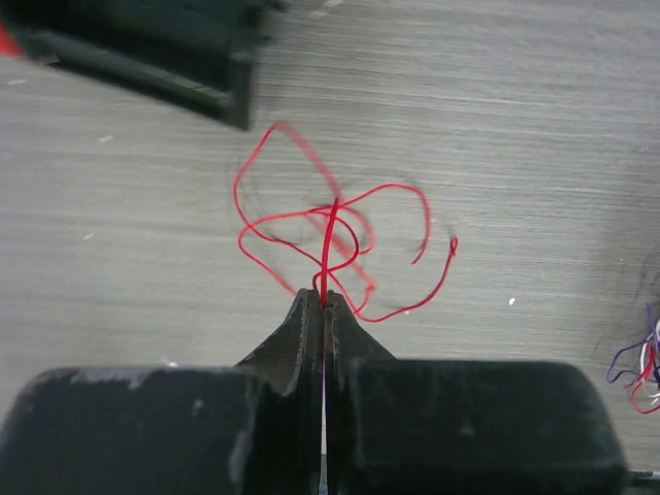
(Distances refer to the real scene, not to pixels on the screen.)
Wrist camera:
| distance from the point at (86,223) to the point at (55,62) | 11.4 cm |
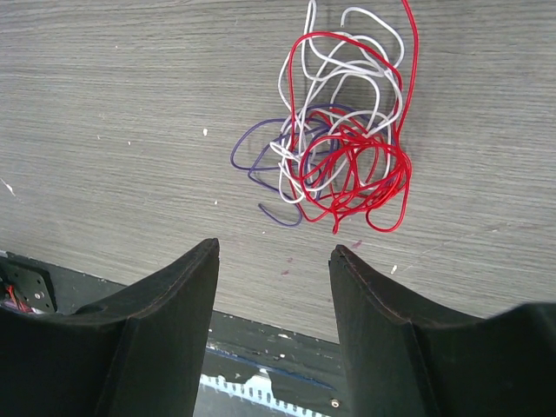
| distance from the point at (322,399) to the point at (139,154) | 30.9 cm |
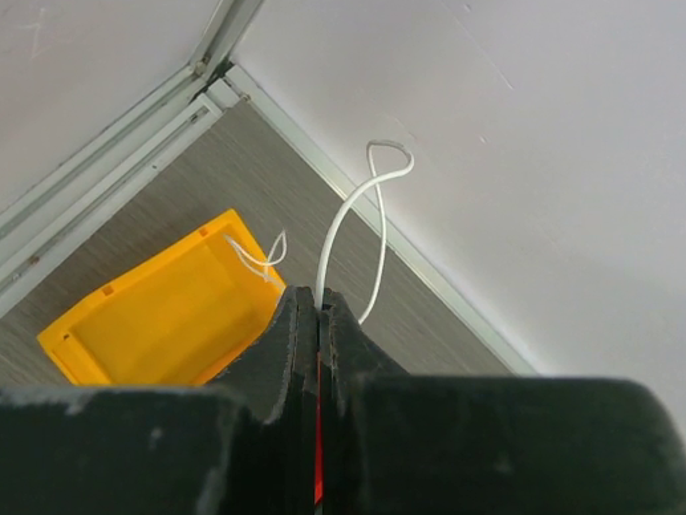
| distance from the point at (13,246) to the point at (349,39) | 35.6 cm |
